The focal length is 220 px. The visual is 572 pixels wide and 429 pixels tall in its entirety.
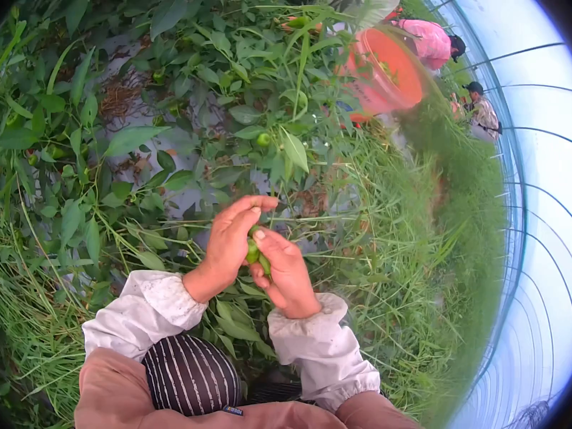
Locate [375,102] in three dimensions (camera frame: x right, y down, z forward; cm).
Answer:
(28.9, -35.5, 59.5)

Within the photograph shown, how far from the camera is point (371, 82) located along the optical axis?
1.707 ft

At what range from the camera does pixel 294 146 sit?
0.216 m

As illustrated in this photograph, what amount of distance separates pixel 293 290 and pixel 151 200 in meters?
0.249

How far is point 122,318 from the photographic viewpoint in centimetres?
20.0

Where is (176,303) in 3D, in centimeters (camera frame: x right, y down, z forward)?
(-14.1, 11.6, 24.4)

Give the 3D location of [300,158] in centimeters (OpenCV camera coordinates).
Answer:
(1.5, -5.6, 21.6)

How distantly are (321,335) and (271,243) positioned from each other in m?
0.149

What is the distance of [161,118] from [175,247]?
286 millimetres

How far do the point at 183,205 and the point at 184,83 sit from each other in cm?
30.9

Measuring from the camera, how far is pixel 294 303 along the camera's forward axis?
0.296m

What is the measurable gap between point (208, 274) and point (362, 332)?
1.892 feet

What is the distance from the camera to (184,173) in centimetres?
30.8

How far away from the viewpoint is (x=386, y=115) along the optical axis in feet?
3.030

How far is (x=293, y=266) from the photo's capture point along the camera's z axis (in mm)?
292

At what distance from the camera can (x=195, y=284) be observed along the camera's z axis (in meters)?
0.258

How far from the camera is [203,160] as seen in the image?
1.059ft
